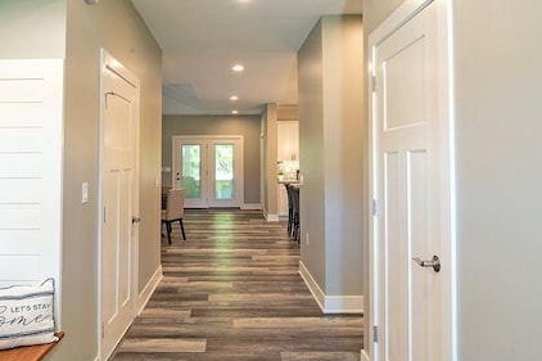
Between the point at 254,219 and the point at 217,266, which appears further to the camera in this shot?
the point at 254,219

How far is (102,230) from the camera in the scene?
2.55 metres

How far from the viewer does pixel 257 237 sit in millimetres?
7910

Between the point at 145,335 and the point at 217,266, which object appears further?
the point at 217,266

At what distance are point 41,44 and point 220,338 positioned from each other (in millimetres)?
2222

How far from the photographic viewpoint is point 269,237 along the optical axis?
788cm

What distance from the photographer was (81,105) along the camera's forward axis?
2252 mm

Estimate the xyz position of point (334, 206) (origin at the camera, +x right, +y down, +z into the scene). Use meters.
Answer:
(0.56, 0.24, 3.84)

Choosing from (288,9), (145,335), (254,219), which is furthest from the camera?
(254,219)

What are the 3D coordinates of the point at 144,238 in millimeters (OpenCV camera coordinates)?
(-1170, 540, 3957)

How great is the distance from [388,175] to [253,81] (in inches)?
206

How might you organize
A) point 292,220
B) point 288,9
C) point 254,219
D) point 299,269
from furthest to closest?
point 254,219
point 292,220
point 299,269
point 288,9

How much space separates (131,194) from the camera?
339 cm

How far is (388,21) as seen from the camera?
217 cm

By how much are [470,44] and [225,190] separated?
38.1 feet

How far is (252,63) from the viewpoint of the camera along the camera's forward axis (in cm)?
576

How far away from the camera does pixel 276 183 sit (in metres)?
10.1

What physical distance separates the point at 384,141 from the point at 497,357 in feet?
4.03

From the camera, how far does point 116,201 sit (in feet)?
9.59

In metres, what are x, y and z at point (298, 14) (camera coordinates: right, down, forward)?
(0.24, -1.41, 3.84)

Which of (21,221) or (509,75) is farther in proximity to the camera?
(21,221)

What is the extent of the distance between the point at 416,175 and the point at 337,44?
2344 mm

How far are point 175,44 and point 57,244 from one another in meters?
3.20
